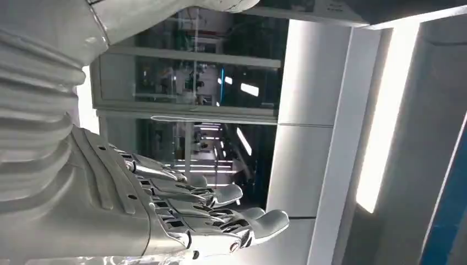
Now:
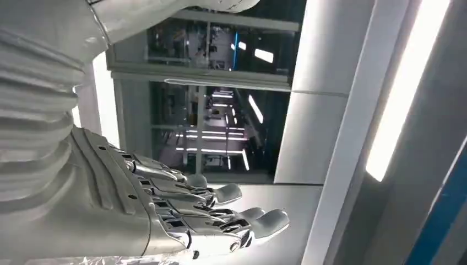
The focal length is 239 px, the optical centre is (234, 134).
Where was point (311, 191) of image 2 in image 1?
[304, 225]
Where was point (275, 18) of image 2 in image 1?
[259, 55]
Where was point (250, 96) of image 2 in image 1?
[238, 128]
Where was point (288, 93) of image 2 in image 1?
[275, 125]
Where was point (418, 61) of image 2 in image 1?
[395, 94]
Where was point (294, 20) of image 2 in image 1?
[276, 58]
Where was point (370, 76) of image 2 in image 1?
[352, 107]
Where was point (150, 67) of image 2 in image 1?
[136, 103]
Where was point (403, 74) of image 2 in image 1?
[382, 106]
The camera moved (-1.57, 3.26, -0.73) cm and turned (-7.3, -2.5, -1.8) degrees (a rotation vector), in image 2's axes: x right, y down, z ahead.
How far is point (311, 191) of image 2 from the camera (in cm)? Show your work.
In image 1: (304, 225)
Lens distortion: small
Without the rotation = (304, 225) rotated by (7.3, 2.5, 1.8) degrees = (310, 195)
Disparity in y = 195 - 191 = 4 px, too small to triangulate
Depth by eye ≈ 286.9 cm
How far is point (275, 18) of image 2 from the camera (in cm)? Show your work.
In image 1: (259, 55)
Lens distortion: small
Without the rotation = (259, 55) rotated by (7.3, 2.5, 1.8) degrees = (274, 20)
Disparity in y = 20 - 18 = 2 px, too small to triangulate
Depth by eye ≈ 255.7 cm
